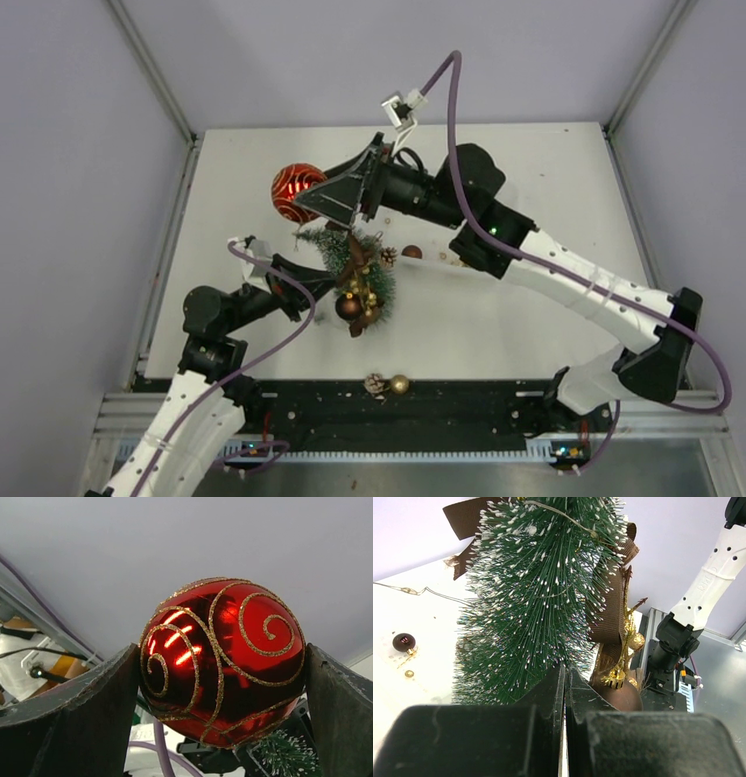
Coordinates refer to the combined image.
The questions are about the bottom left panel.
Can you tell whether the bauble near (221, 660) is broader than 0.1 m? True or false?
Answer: False.
